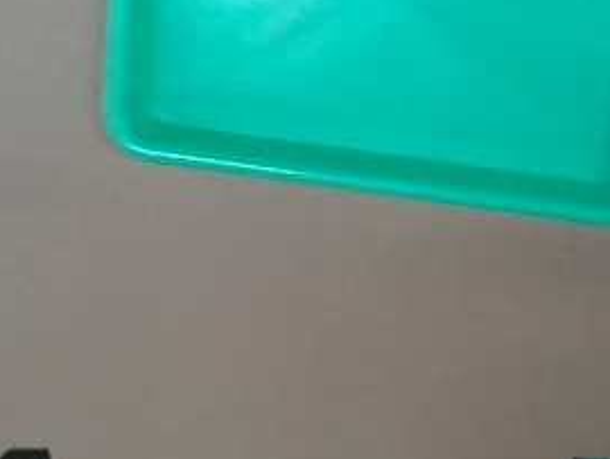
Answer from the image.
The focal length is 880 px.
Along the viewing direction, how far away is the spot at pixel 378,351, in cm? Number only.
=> 58.9
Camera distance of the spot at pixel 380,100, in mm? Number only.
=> 540
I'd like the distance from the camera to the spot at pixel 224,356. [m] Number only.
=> 0.607
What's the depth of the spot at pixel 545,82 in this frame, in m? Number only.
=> 0.521
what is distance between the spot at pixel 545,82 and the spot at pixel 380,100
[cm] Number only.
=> 10.1
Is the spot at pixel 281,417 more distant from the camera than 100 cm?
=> No
